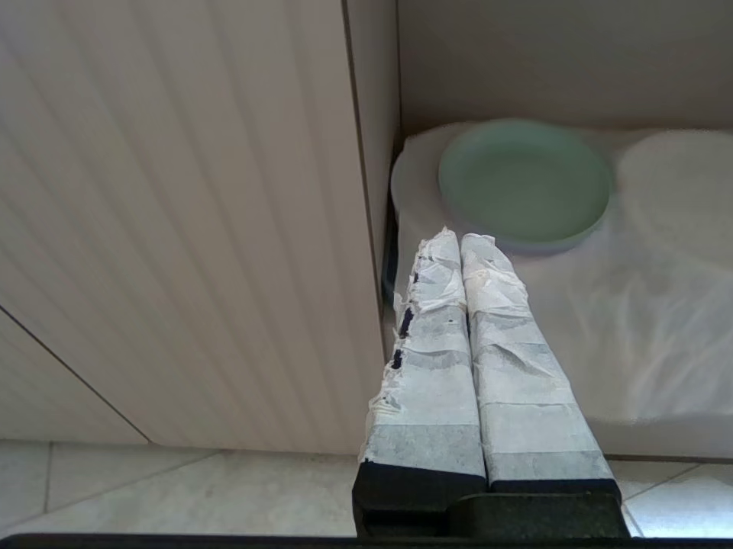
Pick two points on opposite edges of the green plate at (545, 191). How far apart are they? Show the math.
Physical size: about 19.6 cm
Edges: (440, 165), (606, 207)
Size in pixels = sqrt((606 - 440)^2 + (207 - 165)^2) = 171 px
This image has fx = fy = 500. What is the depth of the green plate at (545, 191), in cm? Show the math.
Distance = focal length * physical size / size in pixels = 500 * 19.6 / 171 = 57.3 cm
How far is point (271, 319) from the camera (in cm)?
51.4
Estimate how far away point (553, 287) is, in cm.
52.2
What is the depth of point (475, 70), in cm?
70.0
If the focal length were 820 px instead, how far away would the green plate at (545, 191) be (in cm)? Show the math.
Distance = focal length * physical size / size in pixels = 820 * 19.6 / 171 = 94.0 cm
